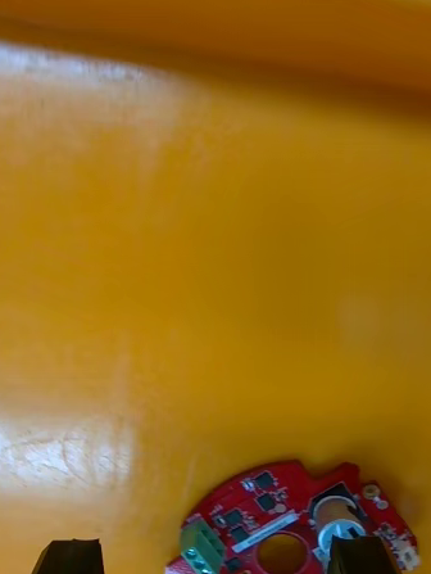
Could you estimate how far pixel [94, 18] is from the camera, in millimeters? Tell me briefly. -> The z-distance from the camera to pixel [94, 18] is 136 mm.
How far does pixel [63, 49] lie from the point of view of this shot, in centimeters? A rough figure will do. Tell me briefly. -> In camera coordinates, pixel [63, 49] has a depth of 14 cm.
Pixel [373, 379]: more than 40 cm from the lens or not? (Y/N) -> N
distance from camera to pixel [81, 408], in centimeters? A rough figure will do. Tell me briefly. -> Pixel [81, 408] has a depth from the camera of 17 cm.
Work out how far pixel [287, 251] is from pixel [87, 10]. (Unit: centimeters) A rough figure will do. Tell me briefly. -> The 3D distance between pixel [287, 251] and pixel [87, 10] comes to 9 cm.
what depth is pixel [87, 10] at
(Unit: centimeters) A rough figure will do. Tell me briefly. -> Seen from the camera, pixel [87, 10] lies at a depth of 14 cm.
